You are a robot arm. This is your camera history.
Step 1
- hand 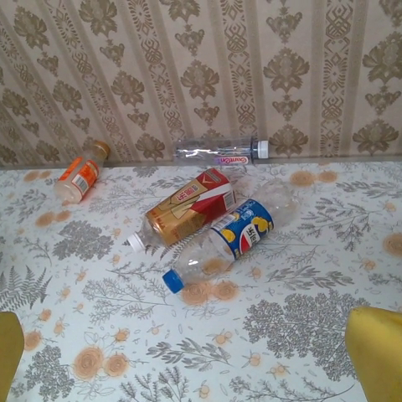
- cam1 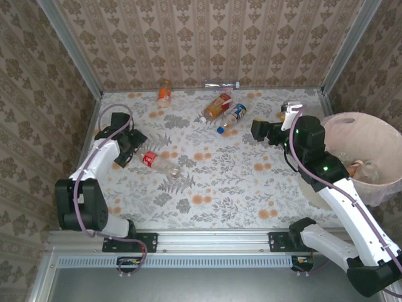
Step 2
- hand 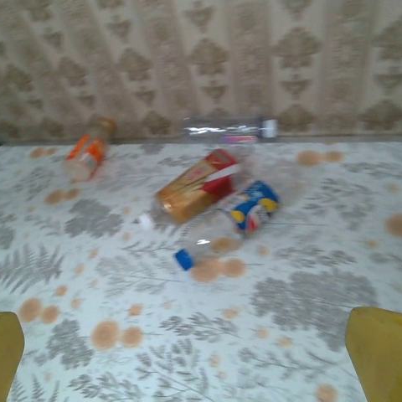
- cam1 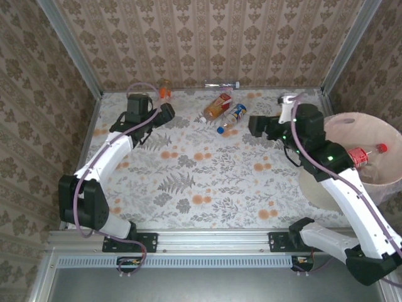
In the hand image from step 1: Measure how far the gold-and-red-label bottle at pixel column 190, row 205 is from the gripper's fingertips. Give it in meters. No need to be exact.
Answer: 0.41
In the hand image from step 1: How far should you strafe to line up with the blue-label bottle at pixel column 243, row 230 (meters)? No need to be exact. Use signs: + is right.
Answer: 0.09
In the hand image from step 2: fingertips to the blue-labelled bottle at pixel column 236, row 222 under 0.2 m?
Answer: no
